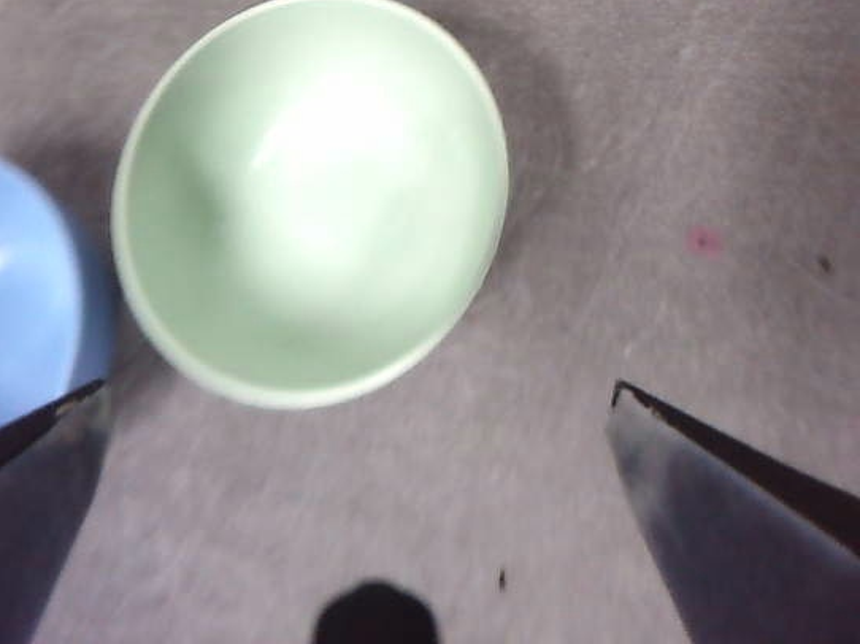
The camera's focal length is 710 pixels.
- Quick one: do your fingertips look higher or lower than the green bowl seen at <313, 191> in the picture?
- lower
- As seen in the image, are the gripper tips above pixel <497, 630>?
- yes
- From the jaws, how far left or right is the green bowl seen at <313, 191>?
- 2.0 cm to the left
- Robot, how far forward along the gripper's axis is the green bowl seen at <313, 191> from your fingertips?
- 16.5 cm
